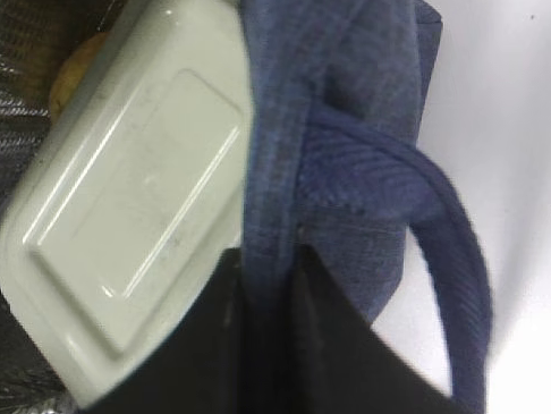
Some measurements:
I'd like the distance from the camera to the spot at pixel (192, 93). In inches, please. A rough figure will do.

7

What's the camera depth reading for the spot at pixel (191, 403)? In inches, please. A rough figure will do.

3

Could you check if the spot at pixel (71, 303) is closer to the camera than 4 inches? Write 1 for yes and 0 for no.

0

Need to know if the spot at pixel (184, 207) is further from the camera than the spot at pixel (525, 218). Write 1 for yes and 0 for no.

0

